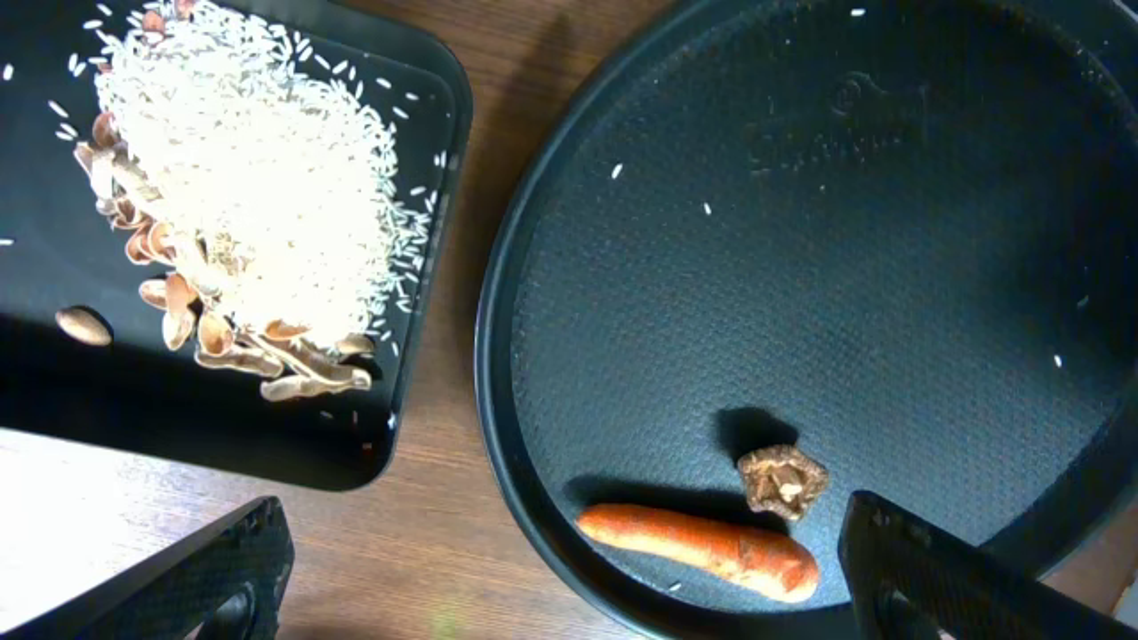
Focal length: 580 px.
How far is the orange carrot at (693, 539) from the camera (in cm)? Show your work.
Physical size ≈ 12.1 cm
Endpoints: (594, 507), (817, 579)
Size in the image = √((817 - 594)² + (579 - 507)²) = 234 px
Depth = focal length · physical size / size in the image = 580 · 12.1 / 234 = 30.0 cm
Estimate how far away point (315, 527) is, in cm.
30.0
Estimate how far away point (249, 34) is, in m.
0.23
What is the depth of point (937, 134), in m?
0.26
